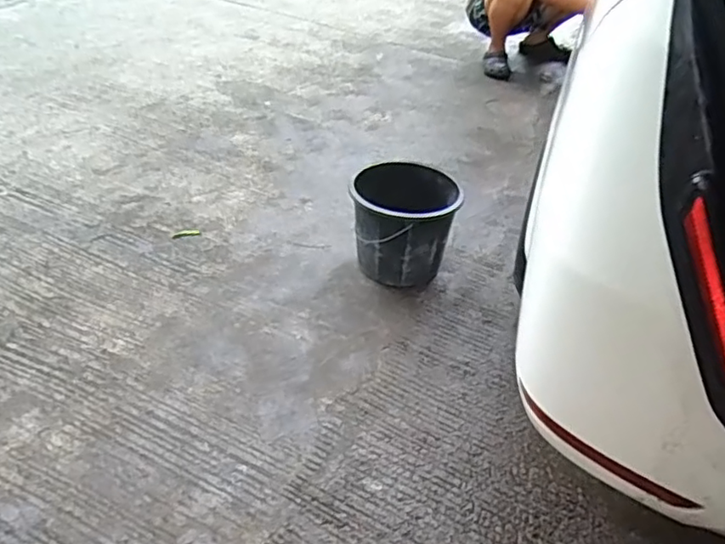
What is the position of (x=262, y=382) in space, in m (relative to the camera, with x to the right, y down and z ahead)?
(-0.199, 0.222, 1.223)

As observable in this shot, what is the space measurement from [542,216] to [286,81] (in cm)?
203.6

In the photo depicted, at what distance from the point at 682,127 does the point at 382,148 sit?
1653 mm

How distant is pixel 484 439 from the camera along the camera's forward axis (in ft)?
3.765

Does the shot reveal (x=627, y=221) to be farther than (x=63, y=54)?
No

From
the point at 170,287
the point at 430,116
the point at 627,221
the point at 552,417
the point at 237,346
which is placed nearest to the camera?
the point at 627,221

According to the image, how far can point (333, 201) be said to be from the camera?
5.721 ft

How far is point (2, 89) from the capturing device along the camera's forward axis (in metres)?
2.232

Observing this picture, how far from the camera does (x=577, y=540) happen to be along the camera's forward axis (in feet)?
3.288

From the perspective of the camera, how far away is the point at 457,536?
39.12 inches

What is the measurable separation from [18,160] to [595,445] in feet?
6.095

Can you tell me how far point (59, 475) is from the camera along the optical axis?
1.049 m

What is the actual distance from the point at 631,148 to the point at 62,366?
3.788ft

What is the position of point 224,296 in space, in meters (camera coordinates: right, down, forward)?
(-0.318, 0.056, 1.424)

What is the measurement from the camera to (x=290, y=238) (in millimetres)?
1606

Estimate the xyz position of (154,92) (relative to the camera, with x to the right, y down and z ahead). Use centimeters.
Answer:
(-77.0, -66.8, 230.1)

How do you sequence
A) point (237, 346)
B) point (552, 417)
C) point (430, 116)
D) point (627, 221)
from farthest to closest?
point (430, 116)
point (237, 346)
point (552, 417)
point (627, 221)

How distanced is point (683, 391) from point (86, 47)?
2.736 metres

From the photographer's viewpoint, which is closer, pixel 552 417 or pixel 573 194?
pixel 573 194

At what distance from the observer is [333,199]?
1751mm

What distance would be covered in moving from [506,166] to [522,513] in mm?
1202

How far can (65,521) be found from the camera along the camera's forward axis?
3.213 feet
